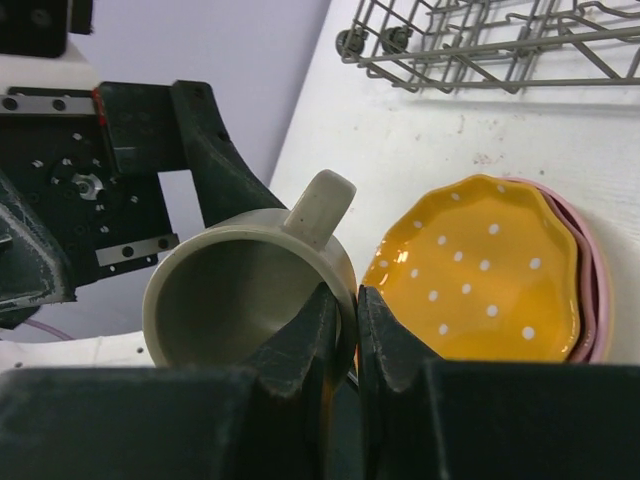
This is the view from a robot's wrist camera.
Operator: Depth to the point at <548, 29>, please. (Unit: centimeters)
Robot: 35.0 cm
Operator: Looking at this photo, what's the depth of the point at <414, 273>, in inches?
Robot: 14.0 in
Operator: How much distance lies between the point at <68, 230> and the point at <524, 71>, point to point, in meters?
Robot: 0.355 m
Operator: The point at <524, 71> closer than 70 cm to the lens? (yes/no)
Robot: yes
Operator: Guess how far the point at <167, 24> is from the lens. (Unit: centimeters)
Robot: 68.1 cm
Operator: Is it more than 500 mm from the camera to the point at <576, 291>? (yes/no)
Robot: no
